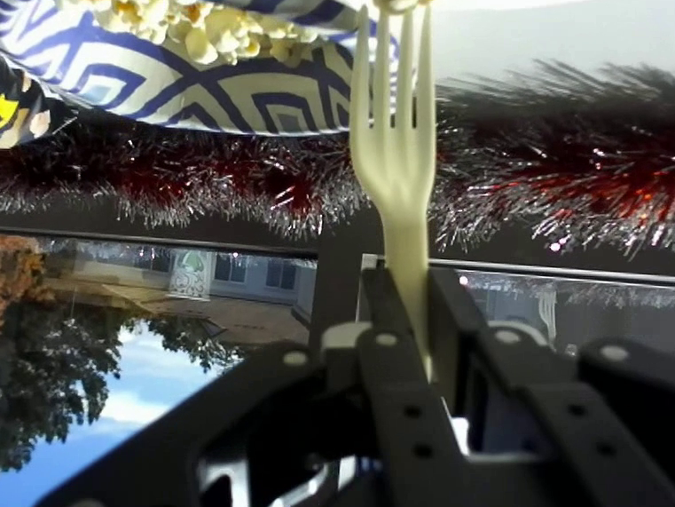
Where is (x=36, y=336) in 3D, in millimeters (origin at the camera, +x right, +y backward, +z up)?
(-862, -1820, -239)

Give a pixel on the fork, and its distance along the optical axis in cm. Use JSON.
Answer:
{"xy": [396, 162], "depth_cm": 16.3}

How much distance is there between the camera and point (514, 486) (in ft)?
0.306

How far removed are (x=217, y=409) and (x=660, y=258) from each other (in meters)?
0.525

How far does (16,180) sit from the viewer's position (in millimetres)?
541

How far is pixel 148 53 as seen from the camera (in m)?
0.247

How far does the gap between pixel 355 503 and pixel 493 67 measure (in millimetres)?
248

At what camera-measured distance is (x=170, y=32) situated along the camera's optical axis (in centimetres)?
23.9

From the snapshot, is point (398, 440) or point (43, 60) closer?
point (398, 440)

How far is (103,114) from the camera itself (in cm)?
44.3

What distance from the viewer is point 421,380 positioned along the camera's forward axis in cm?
10.9

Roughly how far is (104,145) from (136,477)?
0.428 metres

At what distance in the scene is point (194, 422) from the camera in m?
0.102

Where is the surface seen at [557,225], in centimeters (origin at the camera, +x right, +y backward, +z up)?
(12.5, -38.0, 1.6)

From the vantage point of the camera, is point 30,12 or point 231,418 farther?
point 30,12

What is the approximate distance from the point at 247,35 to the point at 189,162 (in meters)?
0.222

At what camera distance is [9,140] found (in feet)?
1.063

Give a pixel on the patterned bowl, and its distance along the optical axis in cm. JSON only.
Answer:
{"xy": [255, 100], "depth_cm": 27.4}

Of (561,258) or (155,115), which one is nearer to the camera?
(155,115)
